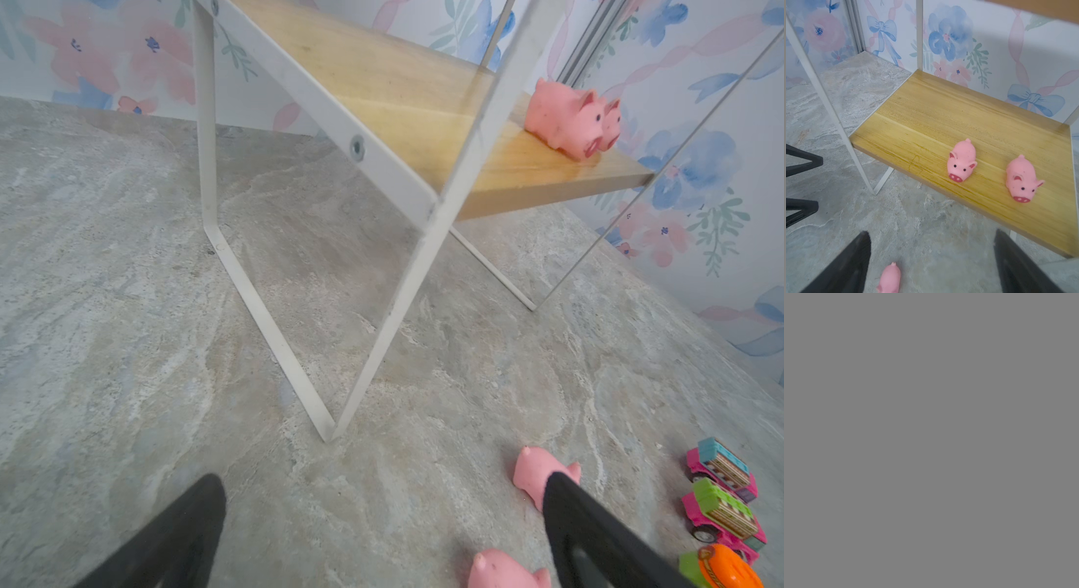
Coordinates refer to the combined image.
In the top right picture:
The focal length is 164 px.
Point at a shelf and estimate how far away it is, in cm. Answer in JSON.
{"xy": [926, 114], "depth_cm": 26.0}
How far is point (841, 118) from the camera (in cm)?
46.0
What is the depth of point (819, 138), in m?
0.415
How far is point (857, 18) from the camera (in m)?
0.630
